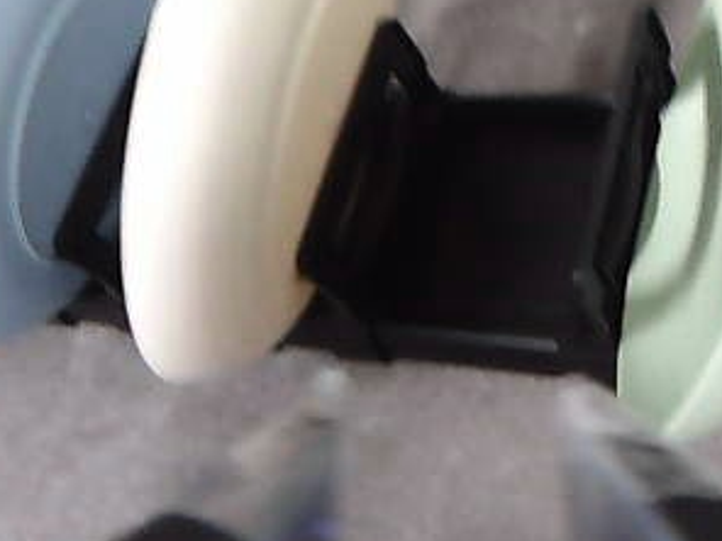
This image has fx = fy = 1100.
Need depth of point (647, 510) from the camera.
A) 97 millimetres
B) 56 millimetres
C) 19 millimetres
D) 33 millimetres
A)
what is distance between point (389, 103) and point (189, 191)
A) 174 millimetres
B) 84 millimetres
A)
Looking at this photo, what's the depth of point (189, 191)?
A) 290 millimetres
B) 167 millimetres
A)
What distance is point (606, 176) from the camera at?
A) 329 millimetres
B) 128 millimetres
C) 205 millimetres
A)
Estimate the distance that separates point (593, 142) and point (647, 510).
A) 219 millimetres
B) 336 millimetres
B)
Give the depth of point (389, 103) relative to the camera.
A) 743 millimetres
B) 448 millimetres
B)
